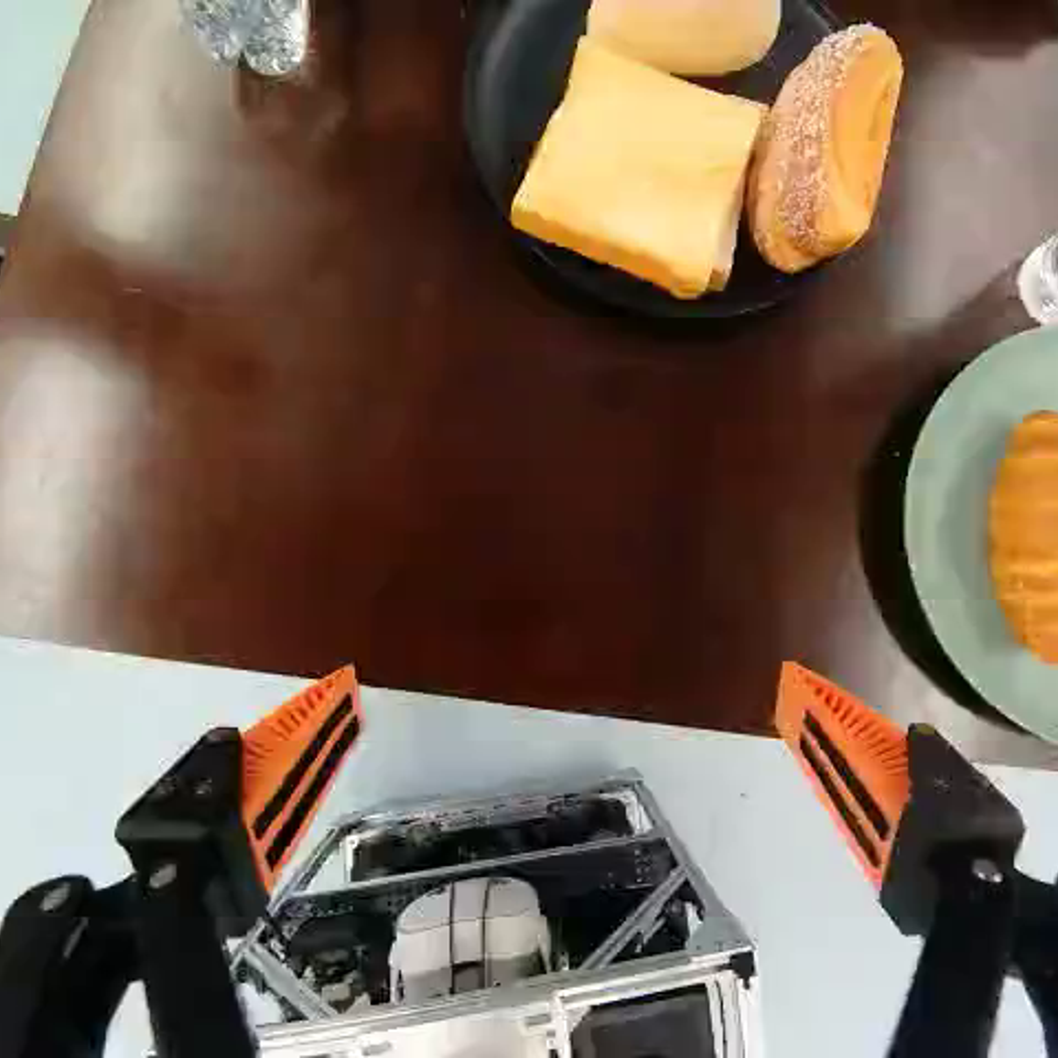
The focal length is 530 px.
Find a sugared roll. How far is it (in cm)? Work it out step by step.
Pixel: (825, 144)
Edges: (766, 132), (885, 164)
Size in pixels = sqrt((885 - 766)^2 + (164 - 132)^2) = 123 px
Real size: about 6.5 cm
Depth = focal length * real size / size in pixels = 530 * 6.5 / 123 = 28.0 cm
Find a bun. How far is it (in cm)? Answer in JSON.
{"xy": [686, 29], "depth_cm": 28.8}
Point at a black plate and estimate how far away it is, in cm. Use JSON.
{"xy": [499, 104], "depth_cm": 30.6}
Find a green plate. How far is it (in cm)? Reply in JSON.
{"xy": [955, 519], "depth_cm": 30.7}
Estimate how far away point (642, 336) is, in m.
0.311
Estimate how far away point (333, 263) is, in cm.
29.8
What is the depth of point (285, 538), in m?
0.285
